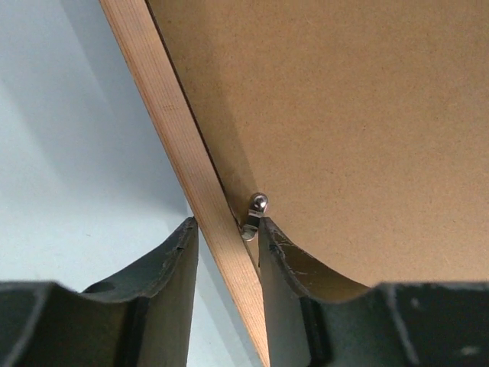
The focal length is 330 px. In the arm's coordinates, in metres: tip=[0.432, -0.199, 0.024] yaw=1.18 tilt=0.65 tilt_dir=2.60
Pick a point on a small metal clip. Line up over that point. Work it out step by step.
Small metal clip: at (255, 210)
Spot straight below the gripper: (228, 225)
Error right in the picture ≈ 0.013 m
Error up in the picture ≈ 0.005 m
Picture right, in the arm's axes = (cos(yaw), sin(yaw)) = (cos(1.18), sin(1.18)) = (0.381, 0.925)
Picture up, in the arm's axes = (-sin(yaw), cos(yaw)) = (-0.925, 0.381)
Move = error right · picture right + error up · picture up = 0.013 · (0.381, 0.925) + 0.005 · (-0.925, 0.381) = (0.000, 0.014) m
Target = tip + move = (0.432, -0.199) + (0.000, 0.014) = (0.432, -0.185) m
Length of the move = √(0.000² + 0.014²) = 0.014 m
Lined up to begin with (within 0.02 m)? 0.014 < 0.02, so yes
